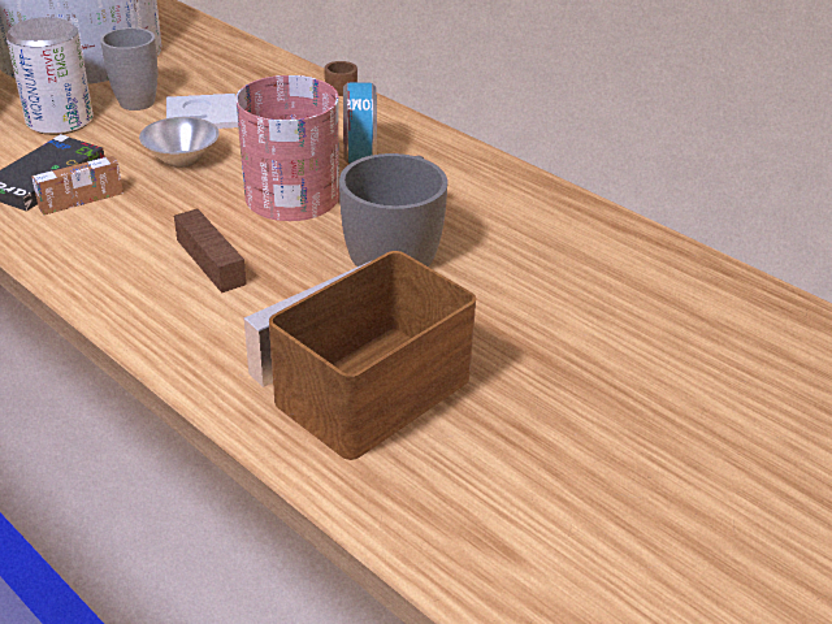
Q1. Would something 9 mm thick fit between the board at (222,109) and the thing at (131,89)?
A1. yes

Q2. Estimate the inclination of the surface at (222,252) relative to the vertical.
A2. around 90 deg

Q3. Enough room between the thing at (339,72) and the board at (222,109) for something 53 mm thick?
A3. yes

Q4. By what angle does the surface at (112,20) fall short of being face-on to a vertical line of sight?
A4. around 90 deg

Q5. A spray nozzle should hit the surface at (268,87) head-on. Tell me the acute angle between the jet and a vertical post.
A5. around 90 deg

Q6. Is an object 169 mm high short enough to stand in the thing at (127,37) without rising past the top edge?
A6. no

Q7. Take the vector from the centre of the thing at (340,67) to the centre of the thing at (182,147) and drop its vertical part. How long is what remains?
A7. around 244 mm

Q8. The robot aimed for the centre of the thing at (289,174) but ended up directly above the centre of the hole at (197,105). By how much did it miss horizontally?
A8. around 223 mm

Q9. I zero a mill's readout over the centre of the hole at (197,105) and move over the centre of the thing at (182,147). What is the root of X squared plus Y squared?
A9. around 113 mm

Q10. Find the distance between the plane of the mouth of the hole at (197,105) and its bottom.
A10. around 4 mm

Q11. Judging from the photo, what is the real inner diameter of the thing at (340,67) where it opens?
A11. around 32 mm

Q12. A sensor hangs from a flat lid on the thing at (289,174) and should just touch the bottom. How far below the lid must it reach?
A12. around 108 mm

